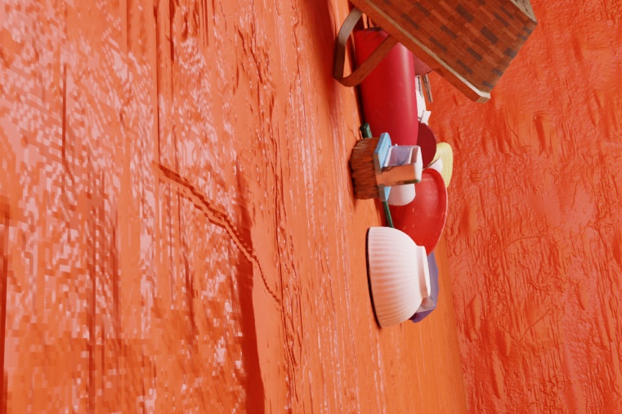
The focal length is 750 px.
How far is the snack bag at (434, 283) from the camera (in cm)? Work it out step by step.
Edge pixels: (433, 252), (415, 322)
Physical span across the view ~ 11.2 cm
Span in pixels = sqrt((433 - 415)**2 + (322 - 252)**2) = 72 px
Depth = focal length * physical span / span in pixels = 750 * 11.2 / 72 = 116.7 cm
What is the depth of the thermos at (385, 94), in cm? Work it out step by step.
Edge pixels: (378, 28), (394, 144)
Physical span across the view ~ 15.4 cm
Span in pixels = sqrt((394 - 378)**2 + (144 - 28)**2) = 117 px
Depth = focal length * physical span / span in pixels = 750 * 15.4 / 117 = 98.7 cm
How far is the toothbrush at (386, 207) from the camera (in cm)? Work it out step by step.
Edge pixels: (363, 123), (392, 227)
Physical span across the view ~ 14.1 cm
Span in pixels = sqrt((392 - 363)**2 + (227 - 123)**2) = 108 px
Depth = focal length * physical span / span in pixels = 750 * 14.1 / 108 = 97.9 cm
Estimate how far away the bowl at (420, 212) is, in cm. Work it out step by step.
Edge pixels: (439, 172), (395, 228)
Physical span across the view ~ 10.0 cm
Span in pixels = sqrt((439 - 395)**2 + (228 - 172)**2) = 71 px
Depth = focal length * physical span / span in pixels = 750 * 10.0 / 71 = 105.6 cm
